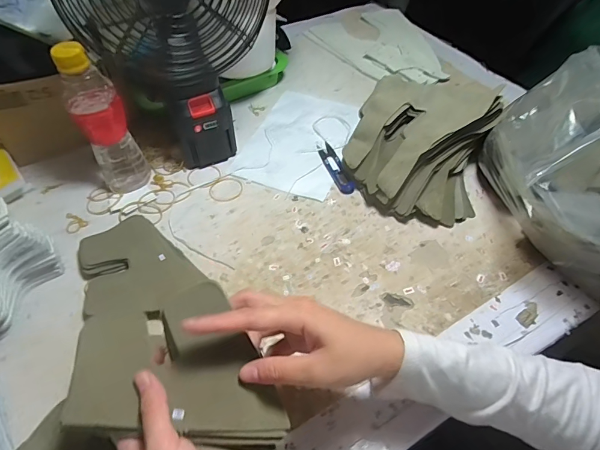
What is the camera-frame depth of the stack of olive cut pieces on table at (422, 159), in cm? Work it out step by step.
Opposite edges: (436, 82), (400, 217)
Real size across the line of sight ≈ 17.7 cm
Size in the image = √((436 - 400)² + (217 - 82)²) = 140 px
Focal length ≈ 390 px
Depth = focal length × real size / size in the image = 390 × 17.7 / 140 = 49.3 cm
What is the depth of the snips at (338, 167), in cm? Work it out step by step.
Opposite edges: (319, 145), (349, 194)
Real size across the line of sight ≈ 8.1 cm
Size in the image = √((349 - 319)² + (194 - 145)²) = 57 px
Depth = focal length × real size / size in the image = 390 × 8.1 / 57 = 55.4 cm
